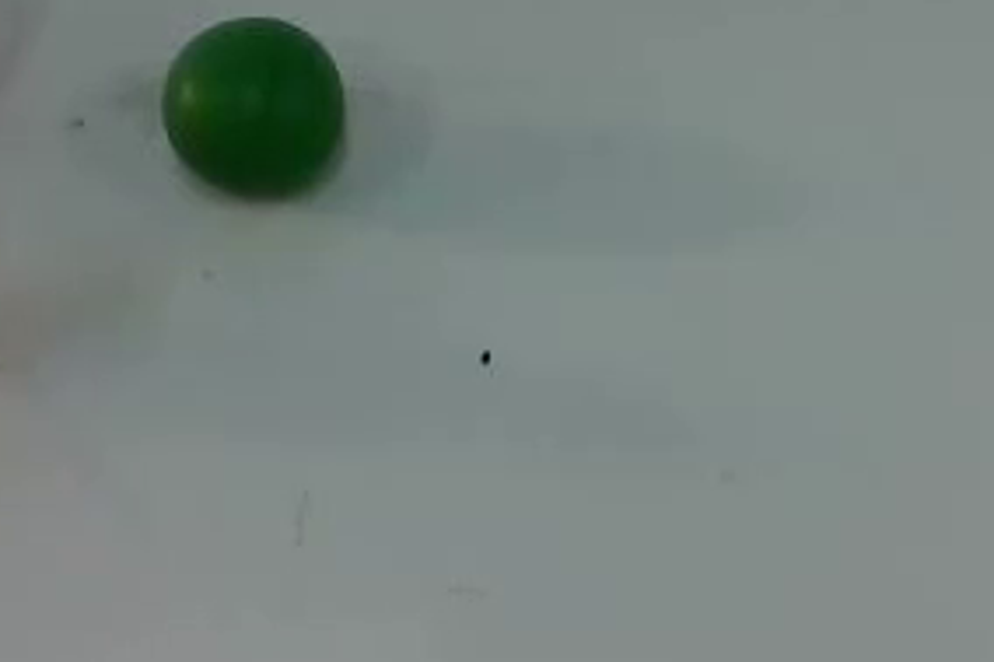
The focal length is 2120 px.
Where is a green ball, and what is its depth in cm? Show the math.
Location: (250, 96)
Edge pixels: (162, 108), (344, 108)
Size in the image = 344 - 162 = 182 px
Actual size ≈ 4.3 cm
Depth = focal length · actual size / size in the image = 2120 · 4.3 / 182 = 50.1 cm
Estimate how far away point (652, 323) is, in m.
0.502
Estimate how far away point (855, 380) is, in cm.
49.0
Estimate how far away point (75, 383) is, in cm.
49.4
